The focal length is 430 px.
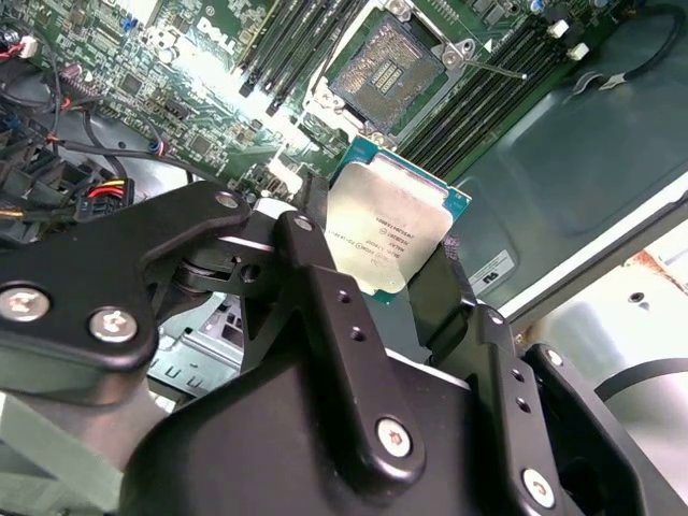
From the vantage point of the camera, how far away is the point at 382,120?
0.970 feet

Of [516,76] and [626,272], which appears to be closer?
[516,76]

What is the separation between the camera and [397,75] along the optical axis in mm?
279

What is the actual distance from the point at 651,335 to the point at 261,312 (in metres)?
0.36

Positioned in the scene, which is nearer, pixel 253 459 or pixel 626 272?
pixel 253 459

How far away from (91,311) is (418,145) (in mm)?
274

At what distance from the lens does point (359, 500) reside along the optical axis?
6.0 cm

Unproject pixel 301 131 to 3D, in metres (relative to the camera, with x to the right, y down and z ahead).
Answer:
(-0.029, -0.089, 0.304)

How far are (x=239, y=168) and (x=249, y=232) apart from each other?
226mm

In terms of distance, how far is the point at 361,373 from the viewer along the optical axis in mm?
71

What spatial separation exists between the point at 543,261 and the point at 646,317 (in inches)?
9.00

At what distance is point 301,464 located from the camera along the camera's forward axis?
0.200ft

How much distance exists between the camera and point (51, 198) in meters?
0.25

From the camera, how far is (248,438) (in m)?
0.06

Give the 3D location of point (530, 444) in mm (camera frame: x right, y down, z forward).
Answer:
(34, 34, 76)

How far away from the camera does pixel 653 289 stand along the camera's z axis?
1.210 ft

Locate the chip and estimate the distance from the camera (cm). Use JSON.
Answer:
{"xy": [393, 220], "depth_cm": 14.6}

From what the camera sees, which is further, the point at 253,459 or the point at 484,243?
the point at 484,243
